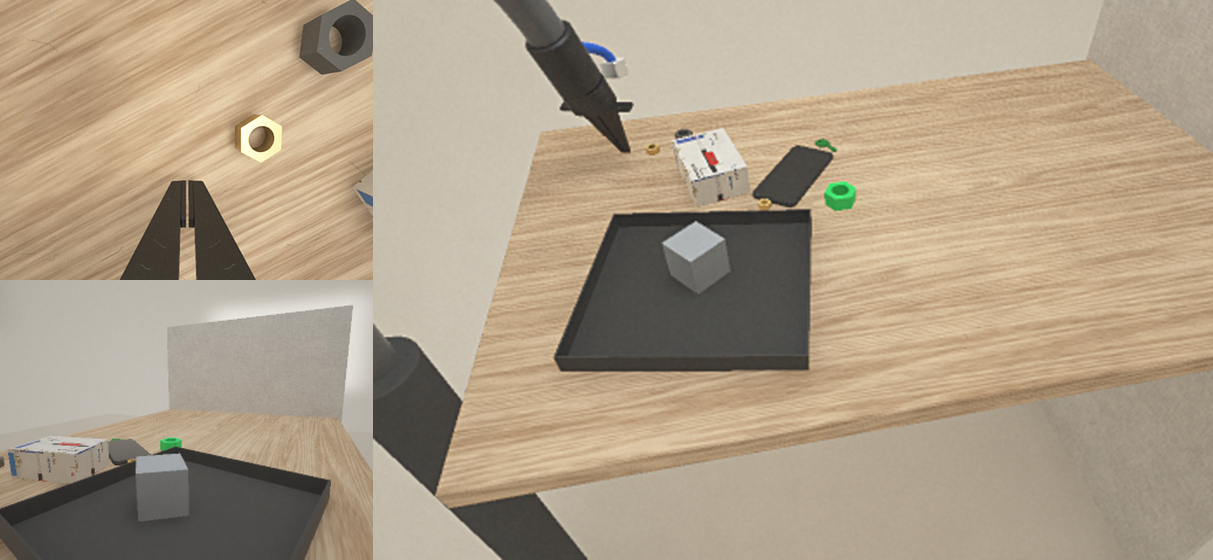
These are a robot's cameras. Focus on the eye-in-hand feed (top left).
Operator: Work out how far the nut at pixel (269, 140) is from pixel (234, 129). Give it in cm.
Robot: Best guess: 1.7 centimeters.
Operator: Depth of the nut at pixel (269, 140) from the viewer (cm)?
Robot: Around 11.1 centimeters.
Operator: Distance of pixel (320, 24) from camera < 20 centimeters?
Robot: Yes
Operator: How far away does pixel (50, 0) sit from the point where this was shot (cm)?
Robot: Around 9.8 centimeters.
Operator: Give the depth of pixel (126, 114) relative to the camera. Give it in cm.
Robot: Estimated at 10.9 centimeters.
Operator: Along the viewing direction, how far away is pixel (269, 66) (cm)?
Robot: Somewhere near 11.1 centimeters.
